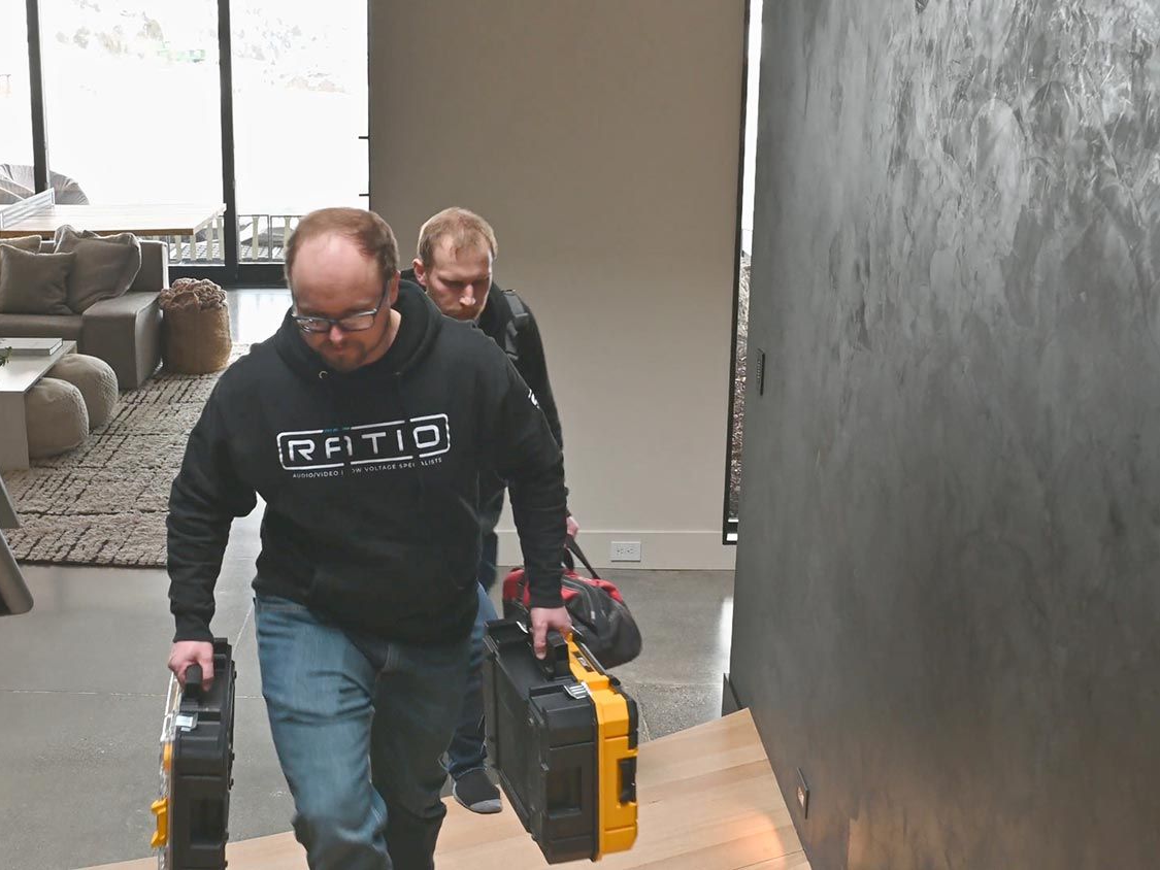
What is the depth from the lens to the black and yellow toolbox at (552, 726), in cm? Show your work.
Edges: (556, 632), (555, 865)
Physical size parallel to the image plane: about 38.0 cm
Size in pixels = sqrt((556 - 555)^2 + (865 - 632)^2) = 233 px
Focal length: about 1460 px
Depth = focal length * physical size / size in pixels = 1460 * 38.0 / 233 = 238.1 cm
